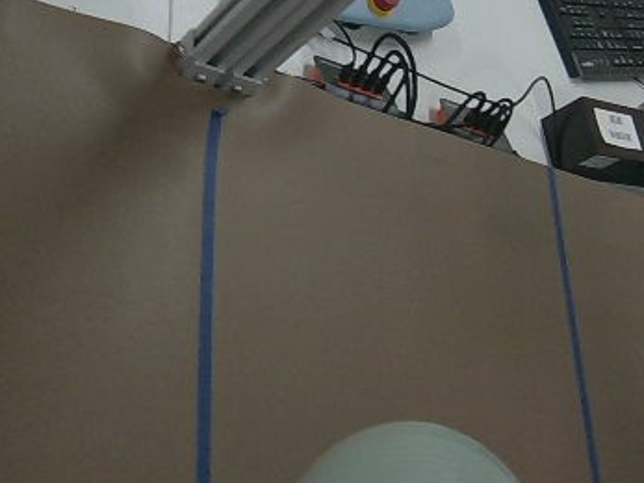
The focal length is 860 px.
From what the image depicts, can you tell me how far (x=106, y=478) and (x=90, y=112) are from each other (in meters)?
0.246

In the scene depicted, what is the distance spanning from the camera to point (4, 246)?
0.543 m

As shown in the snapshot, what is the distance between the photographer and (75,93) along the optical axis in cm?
60.5

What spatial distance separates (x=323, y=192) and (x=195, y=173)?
0.385 ft

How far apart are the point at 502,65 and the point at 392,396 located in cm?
56.2

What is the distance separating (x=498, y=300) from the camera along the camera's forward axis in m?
0.787

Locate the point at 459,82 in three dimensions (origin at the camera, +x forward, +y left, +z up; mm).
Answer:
(1025, -166, 191)

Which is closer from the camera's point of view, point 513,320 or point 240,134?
point 240,134

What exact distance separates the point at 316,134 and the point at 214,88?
0.324 feet

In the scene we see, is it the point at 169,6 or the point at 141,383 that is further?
the point at 169,6

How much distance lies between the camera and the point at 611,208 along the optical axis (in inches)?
37.01

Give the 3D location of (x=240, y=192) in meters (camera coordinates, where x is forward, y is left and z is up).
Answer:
(0.658, 0.062, 0.038)

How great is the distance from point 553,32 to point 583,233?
413mm

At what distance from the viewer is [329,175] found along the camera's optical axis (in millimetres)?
717

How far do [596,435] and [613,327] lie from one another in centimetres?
12.2

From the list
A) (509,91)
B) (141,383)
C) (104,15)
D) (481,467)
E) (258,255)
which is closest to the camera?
(481,467)

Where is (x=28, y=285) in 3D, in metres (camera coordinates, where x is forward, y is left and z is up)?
(0.544, 0.182, -0.027)

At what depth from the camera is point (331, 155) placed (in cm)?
72.5

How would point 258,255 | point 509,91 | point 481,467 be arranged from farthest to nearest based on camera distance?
point 509,91, point 258,255, point 481,467

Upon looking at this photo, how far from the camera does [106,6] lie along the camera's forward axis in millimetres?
755

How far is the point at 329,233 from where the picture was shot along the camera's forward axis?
0.696 m

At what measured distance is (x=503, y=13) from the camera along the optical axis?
112.8 cm

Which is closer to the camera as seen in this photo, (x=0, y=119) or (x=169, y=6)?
(x=0, y=119)
